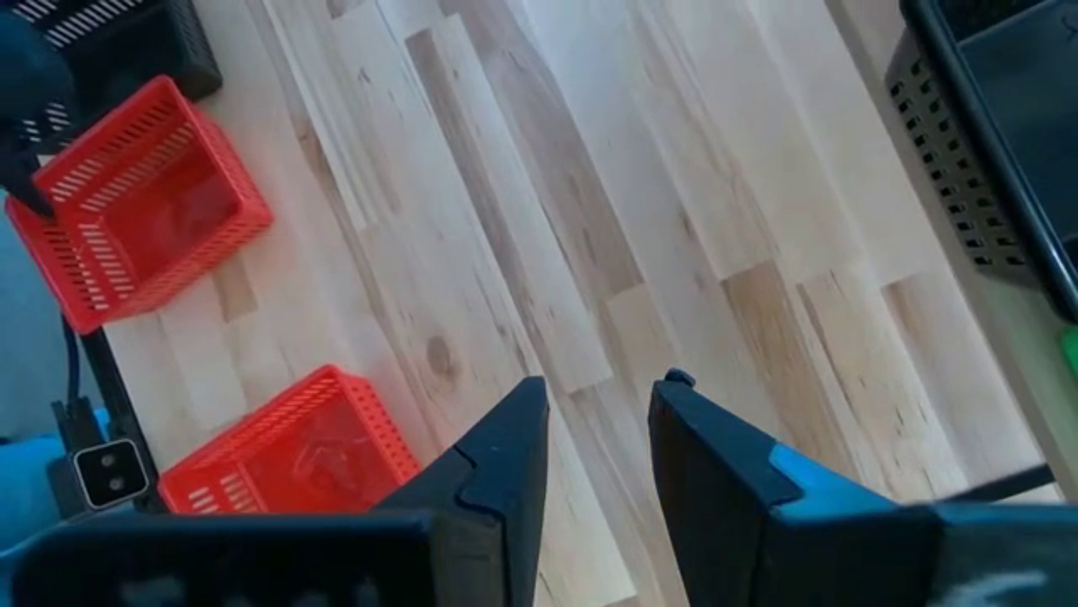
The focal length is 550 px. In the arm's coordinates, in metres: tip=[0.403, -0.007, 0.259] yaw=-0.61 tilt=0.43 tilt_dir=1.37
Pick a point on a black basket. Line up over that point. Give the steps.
Black basket: at (1004, 230)
Going straight down, the gripper lands at: (634, 347)
Offset right in the image ≈ 0.117 m
Offset up in the image ≈ 0.044 m
Image right, in the arm's axes = (cos(yaw), sin(yaw)) = (cos(-0.61), sin(-0.61)) = (0.820, -0.573)
Image up, in the arm's axes = (-sin(yaw), cos(yaw)) = (0.573, 0.820)
Move = offset right × image right + offset up × image up = 0.117 × (0.820, -0.573) + 0.044 × (0.573, 0.820) = (0.121, -0.031) m
Goal = tip + move = (0.403, -0.007) + (0.121, -0.031) = (0.524, -0.038) m
Distance to move = √(0.121² + (-0.031)²) = 0.125 m
Lined up before moving (within 0.02 m)? 0.125 ≥ 0.02, so no
